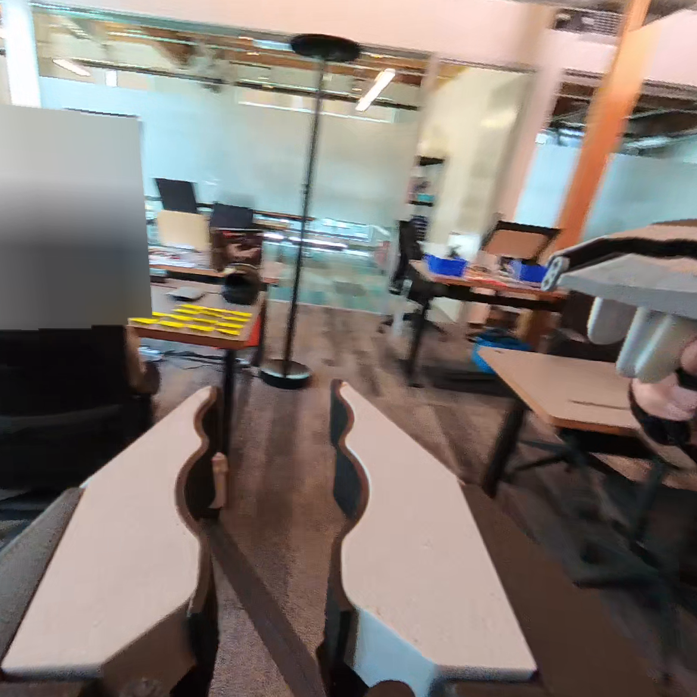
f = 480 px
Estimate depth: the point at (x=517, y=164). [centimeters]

519.4

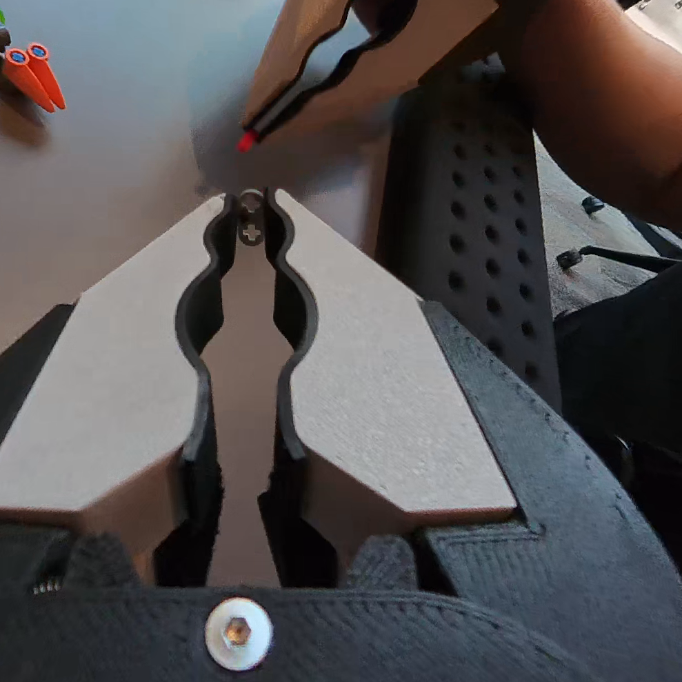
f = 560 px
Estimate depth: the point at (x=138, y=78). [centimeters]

20.5

